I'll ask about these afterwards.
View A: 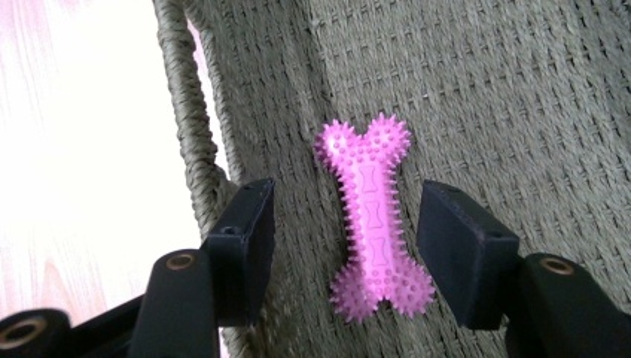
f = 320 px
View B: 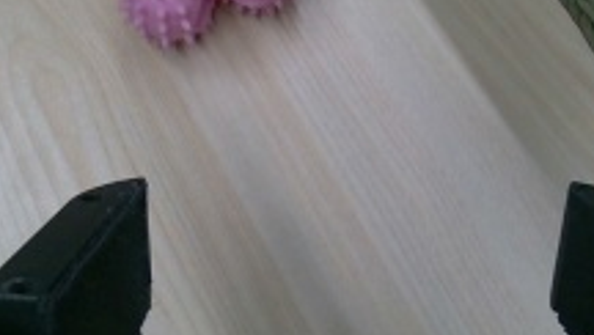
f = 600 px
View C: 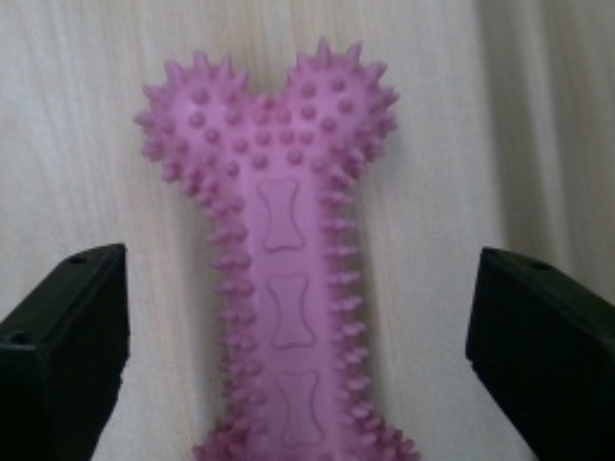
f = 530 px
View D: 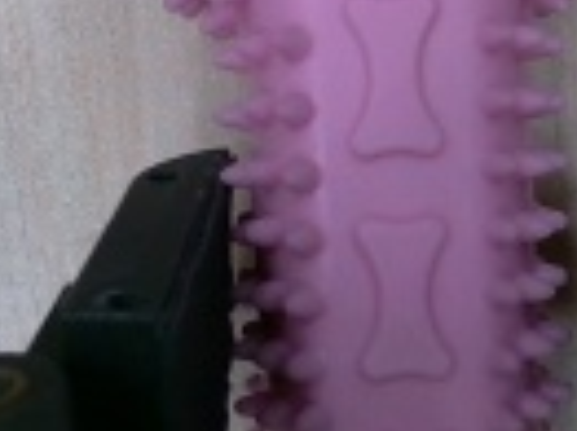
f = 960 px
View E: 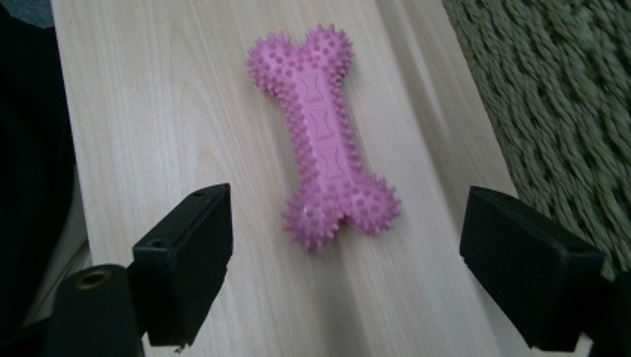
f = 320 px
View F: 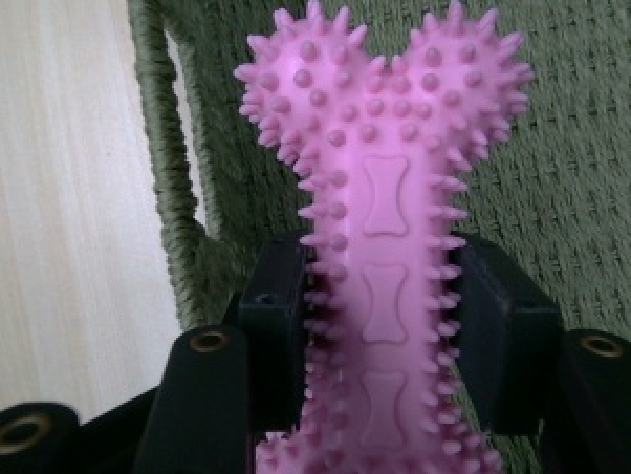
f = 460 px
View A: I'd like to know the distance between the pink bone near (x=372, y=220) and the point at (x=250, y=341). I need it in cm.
about 11.1 cm

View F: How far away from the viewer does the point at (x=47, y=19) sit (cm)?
about 26.8 cm

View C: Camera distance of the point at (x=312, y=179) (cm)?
about 11.3 cm

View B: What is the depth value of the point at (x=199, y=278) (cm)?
about 17.1 cm

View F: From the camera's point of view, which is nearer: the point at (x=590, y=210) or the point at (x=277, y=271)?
the point at (x=277, y=271)

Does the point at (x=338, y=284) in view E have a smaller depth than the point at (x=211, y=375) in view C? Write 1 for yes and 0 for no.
0

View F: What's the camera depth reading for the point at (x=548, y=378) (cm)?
about 7.0 cm

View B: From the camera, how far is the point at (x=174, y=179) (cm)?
about 17.9 cm

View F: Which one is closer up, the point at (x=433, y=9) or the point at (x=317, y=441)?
the point at (x=317, y=441)

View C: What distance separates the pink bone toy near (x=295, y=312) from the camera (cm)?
about 11.1 cm

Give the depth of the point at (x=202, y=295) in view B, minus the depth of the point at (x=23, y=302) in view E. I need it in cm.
-6.3 cm

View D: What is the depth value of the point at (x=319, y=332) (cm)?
about 7.6 cm

